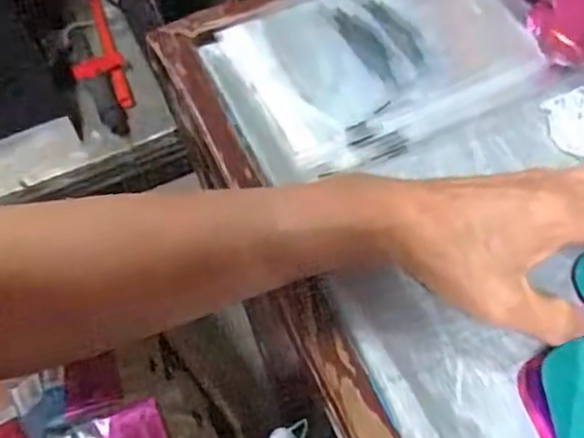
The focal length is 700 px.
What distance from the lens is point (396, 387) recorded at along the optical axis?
1.137 ft

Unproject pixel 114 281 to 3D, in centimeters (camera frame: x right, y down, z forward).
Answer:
(-8.2, 2.9, 32.8)

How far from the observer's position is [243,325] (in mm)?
843

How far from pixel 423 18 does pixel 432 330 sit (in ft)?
0.75

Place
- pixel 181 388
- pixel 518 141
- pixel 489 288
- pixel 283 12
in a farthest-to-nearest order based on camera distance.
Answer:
pixel 181 388, pixel 283 12, pixel 518 141, pixel 489 288

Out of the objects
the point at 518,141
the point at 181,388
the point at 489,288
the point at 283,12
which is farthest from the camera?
the point at 181,388

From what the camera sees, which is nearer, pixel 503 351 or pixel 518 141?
pixel 503 351

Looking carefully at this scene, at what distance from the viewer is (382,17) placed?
1.611ft

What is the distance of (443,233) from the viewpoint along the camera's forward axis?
1.092 ft

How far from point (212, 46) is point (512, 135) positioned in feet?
0.69

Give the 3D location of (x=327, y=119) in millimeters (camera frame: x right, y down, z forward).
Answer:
(22, -63, 438)

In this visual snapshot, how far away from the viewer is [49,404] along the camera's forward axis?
86.8 cm

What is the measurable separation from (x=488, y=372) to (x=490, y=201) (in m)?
0.09

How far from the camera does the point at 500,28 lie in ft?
1.59

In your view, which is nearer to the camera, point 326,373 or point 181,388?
point 326,373

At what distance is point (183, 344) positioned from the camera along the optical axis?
2.803ft

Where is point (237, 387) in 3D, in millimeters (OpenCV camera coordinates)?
(-65, 201, 832)

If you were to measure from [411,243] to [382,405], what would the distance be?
0.08 metres

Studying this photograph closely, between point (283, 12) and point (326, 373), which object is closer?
point (326, 373)

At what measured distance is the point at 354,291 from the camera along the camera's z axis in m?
0.37

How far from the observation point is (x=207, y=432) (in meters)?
0.82

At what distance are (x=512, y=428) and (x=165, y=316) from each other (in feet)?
0.60

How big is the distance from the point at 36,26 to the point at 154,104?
250 millimetres
